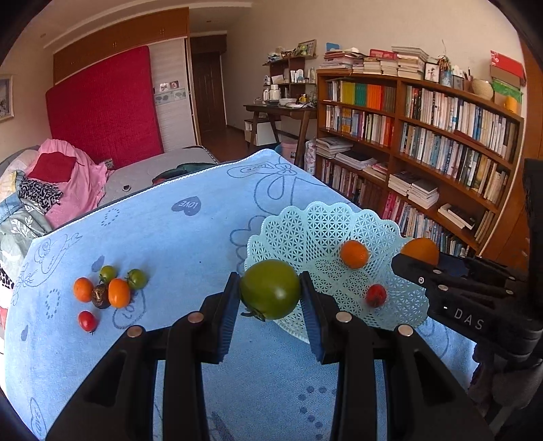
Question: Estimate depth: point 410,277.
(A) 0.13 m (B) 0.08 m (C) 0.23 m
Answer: A

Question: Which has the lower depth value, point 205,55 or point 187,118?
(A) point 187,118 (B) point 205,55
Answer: A

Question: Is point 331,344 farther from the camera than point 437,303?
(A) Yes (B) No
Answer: B

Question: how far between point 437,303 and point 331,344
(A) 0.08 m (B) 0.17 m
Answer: A

